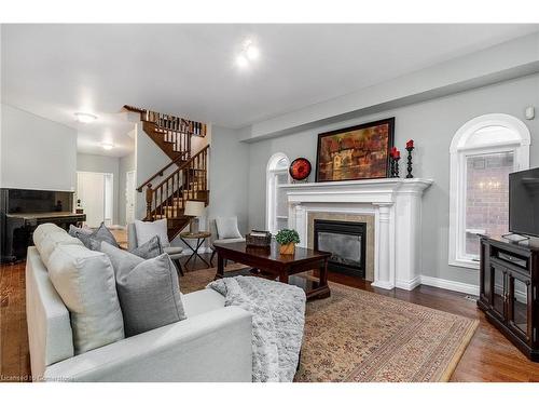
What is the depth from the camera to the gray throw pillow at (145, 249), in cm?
191.2
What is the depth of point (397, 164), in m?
3.986
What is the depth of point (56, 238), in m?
1.913
